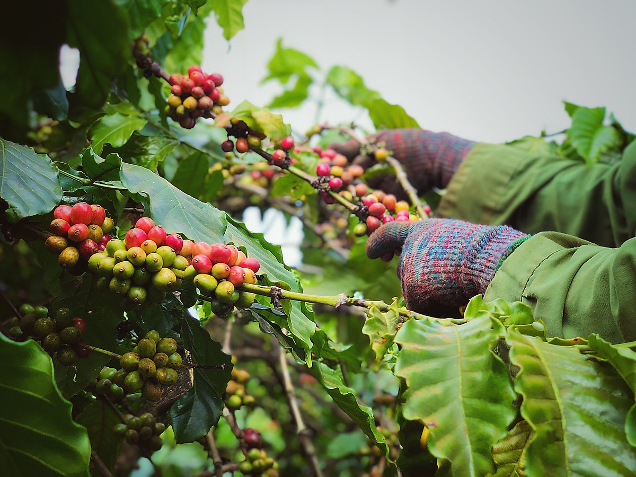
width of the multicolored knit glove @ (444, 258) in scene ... 9.1 cm.
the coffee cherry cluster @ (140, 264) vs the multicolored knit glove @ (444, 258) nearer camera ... The coffee cherry cluster.
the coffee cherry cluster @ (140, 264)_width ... 6.8 cm.
